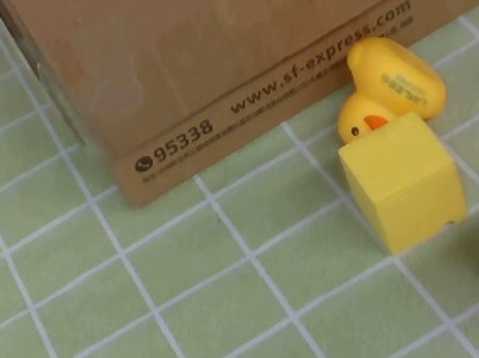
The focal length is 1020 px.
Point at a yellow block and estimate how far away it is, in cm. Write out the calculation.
Location: (401, 170)
Edges: (379, 129), (432, 236)
Size in the image = √((432 − 379)² + (236 − 129)²) = 119 px
True size ≈ 5.1 cm
Distance = focal length × true size ÷ size in the image = 1020 × 5.1 ÷ 119 = 43.7 cm
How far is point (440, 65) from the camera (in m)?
0.493
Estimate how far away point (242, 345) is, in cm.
43.9
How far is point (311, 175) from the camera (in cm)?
47.9
